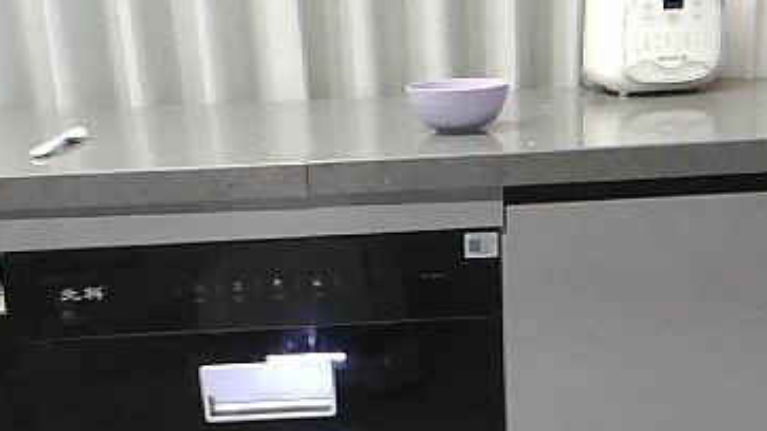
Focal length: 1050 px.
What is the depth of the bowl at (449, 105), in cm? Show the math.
Actual span: about 11.4 cm
Edges: (410, 105), (501, 105)
Apparent span = 501 - 410 = 91 px
Distance = focal length * actual span / apparent span = 1050 * 11.4 / 91 = 131.5 cm
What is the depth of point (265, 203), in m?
1.212
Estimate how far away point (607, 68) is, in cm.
161.6
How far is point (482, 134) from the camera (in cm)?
132.7
